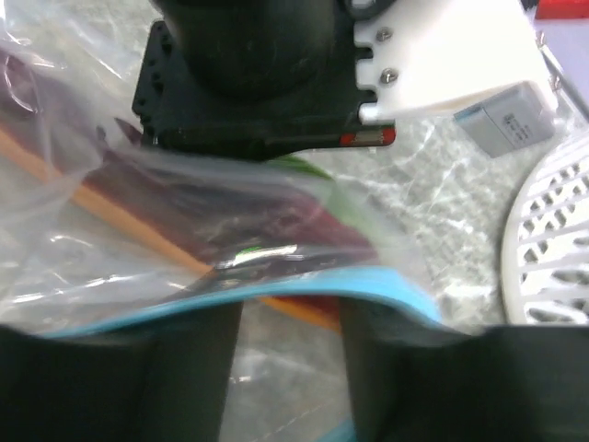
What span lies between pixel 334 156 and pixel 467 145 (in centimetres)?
13.9

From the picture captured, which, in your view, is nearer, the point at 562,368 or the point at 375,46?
the point at 562,368

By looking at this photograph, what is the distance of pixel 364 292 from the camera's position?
0.328 ft

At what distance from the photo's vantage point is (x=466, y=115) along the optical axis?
0.411ft

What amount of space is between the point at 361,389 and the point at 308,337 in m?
0.138

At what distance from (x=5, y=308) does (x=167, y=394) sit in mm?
161

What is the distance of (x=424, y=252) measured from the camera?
27.5cm

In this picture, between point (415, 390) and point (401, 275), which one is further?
point (401, 275)

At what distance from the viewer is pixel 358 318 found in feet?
0.311

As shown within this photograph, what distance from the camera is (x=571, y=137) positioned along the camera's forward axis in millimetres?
383

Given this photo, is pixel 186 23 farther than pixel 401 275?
No

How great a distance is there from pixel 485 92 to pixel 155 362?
12.0 cm

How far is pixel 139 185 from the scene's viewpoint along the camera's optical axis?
0.631 ft

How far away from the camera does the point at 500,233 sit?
30.9 centimetres

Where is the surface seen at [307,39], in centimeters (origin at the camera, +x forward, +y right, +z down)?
(11.2, 0.2, -5.6)

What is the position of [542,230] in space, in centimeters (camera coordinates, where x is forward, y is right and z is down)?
(30.9, 20.8, 1.0)

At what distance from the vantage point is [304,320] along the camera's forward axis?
8.92 inches

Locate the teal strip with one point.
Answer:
[368, 284]
